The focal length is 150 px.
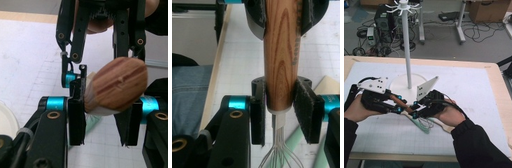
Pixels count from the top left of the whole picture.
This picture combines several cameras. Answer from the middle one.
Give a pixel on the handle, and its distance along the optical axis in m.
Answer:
(280,70), 0.083 m

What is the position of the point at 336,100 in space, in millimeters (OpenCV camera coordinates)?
(39, 8, 71)

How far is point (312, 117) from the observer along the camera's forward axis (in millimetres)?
70

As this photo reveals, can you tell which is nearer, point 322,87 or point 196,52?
point 322,87

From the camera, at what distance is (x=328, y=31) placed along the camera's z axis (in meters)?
0.325

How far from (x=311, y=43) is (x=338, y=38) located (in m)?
0.060

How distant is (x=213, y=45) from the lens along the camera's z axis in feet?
3.889

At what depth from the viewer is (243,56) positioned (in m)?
0.306

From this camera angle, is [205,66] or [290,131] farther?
[205,66]

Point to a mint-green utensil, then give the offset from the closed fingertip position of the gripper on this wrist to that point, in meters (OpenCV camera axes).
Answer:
(320, 155), offset (0.076, 0.094, 0.096)

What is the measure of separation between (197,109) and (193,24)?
3.911ft

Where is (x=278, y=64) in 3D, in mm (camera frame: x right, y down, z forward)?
(12, -10, 81)

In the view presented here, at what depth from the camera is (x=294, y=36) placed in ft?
0.253

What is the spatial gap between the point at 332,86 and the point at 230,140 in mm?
251

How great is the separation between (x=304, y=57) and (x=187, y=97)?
265mm

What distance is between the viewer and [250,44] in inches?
12.57

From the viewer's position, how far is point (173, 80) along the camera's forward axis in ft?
1.140

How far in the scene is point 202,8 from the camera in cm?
138.7

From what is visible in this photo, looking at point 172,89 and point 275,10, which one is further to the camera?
point 172,89
